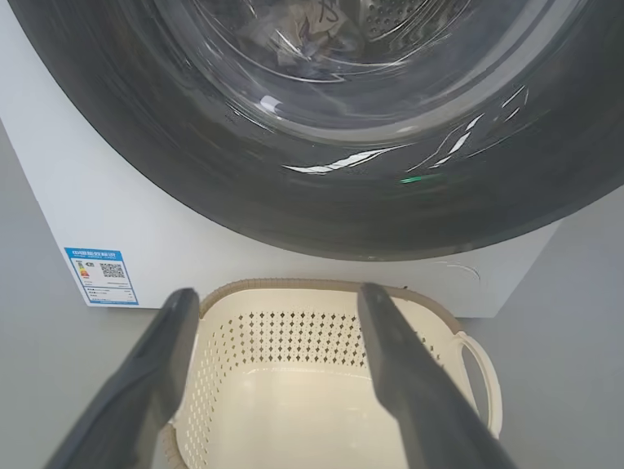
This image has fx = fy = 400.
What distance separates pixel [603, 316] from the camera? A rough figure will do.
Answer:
Its depth is about 0.62 m.
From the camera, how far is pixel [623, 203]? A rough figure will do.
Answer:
About 0.86 m from the camera.
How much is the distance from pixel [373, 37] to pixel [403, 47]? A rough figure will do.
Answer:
Estimated: 0.03 m.
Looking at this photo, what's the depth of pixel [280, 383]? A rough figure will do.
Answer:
About 0.51 m.
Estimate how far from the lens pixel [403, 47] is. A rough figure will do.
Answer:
Roughly 0.35 m.
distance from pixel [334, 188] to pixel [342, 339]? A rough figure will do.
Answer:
roughly 0.22 m
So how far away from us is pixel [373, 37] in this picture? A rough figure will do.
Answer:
The depth is 0.34 m.
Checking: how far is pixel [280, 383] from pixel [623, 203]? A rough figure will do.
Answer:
roughly 0.81 m
